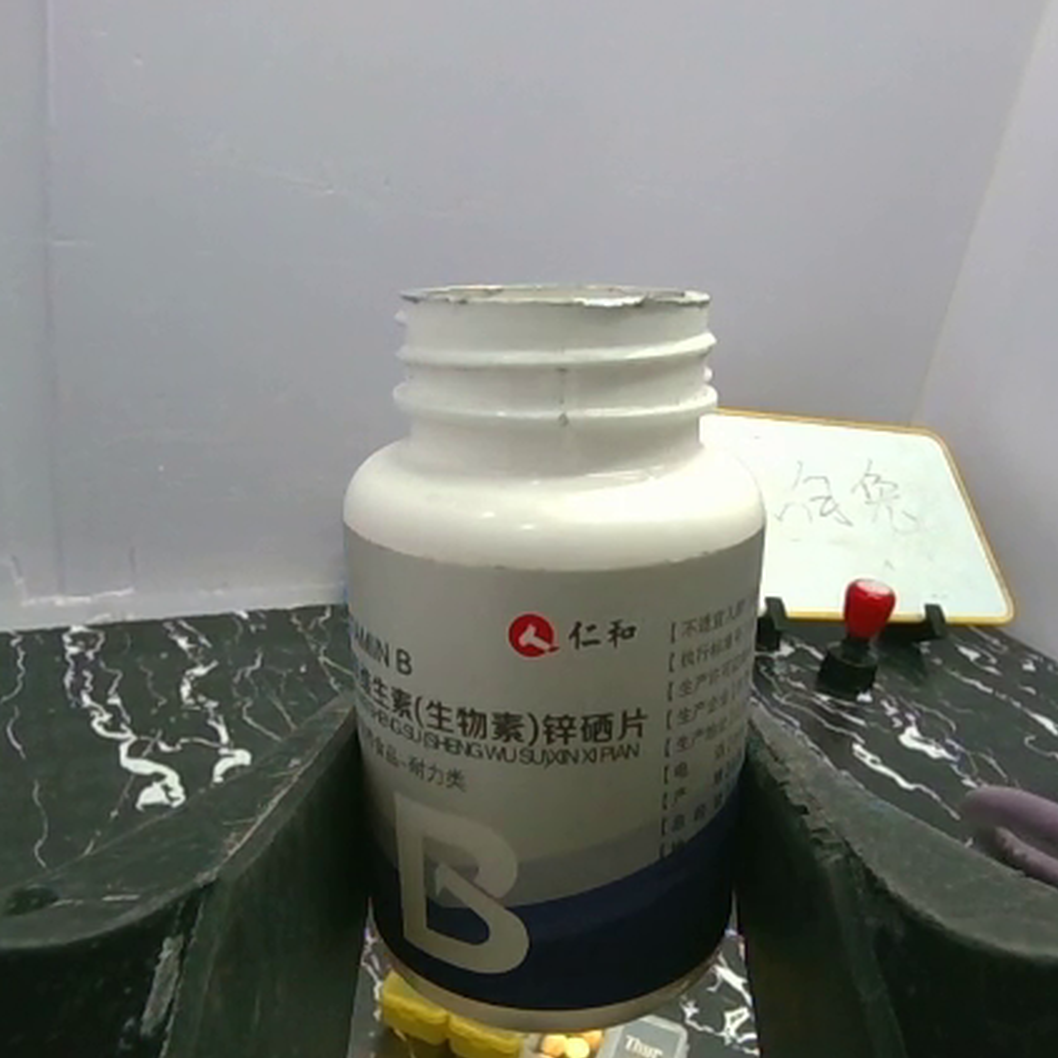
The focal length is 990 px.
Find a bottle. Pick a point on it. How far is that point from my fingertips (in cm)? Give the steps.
Where the fingertips would meet: at (553, 728), depth ≈ 14.9 cm
Bottle: at (552, 552), depth ≈ 9.7 cm
Forward = object depth − fingertip depth = 9.7 − 14.9 = -5.2 cm
Right of the fingertips ≈ 0.1 cm
Down from the fingertips ≈ -2.4 cm
Distance = √(forward² + right² + down²) = √((-5.2)² + 0.1² + (-2.4)²) = 5.7 cm
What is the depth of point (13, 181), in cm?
55.6
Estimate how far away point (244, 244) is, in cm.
63.1
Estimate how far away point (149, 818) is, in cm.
47.8
